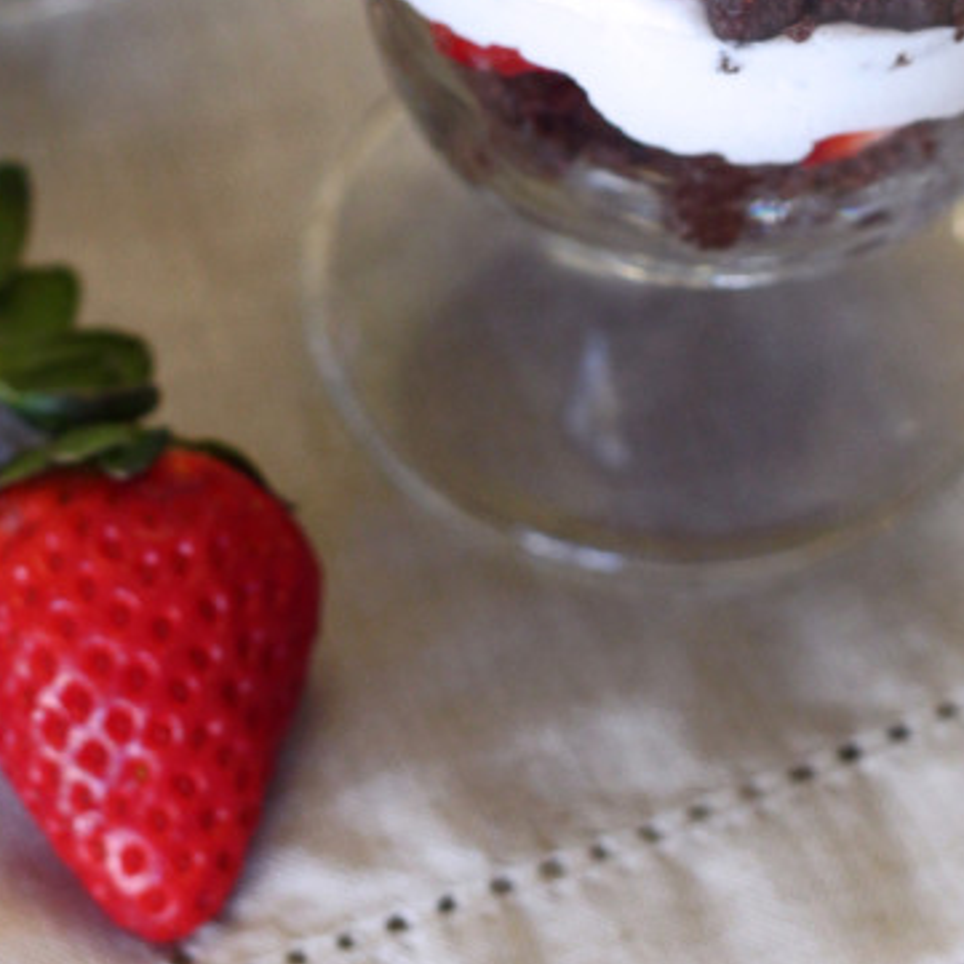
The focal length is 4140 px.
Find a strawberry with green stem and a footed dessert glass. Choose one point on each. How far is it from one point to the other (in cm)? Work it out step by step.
Strawberry with green stem: at (132, 658), depth ≈ 40.8 cm
Footed dessert glass: at (682, 118), depth ≈ 39.2 cm
Difference across the image ≈ 7.6 cm
Depth difference = 40.8 - 39.2 = 1.6 cm
Total distance = sqrt(difference across the image^2 + depth difference^2) = sqrt(7.6^2 + 1.6^2) = 7.8 cm
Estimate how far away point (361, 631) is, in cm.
44.2
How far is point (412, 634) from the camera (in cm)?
44.2
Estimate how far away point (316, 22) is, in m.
0.498
